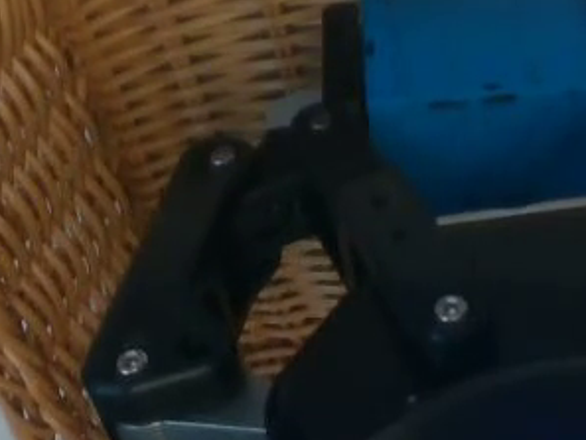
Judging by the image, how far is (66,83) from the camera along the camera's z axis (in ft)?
0.996

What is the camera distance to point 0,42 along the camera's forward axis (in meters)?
0.283

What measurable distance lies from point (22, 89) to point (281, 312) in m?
0.098

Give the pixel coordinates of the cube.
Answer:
(492, 83)

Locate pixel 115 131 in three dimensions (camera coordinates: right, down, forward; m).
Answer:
(-0.046, -0.023, 0.315)

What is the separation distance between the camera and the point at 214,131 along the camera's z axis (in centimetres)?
31.1

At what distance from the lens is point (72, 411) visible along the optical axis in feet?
1.019

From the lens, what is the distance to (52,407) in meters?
0.304

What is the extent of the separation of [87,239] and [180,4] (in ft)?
0.217

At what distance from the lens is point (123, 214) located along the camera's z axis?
325 millimetres

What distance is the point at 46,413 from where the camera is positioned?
30.4 cm

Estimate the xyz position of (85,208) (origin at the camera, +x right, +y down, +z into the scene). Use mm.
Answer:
(-53, -3, 313)

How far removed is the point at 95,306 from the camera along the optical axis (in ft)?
1.040

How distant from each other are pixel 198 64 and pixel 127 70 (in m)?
0.019

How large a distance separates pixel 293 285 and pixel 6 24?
0.106 metres
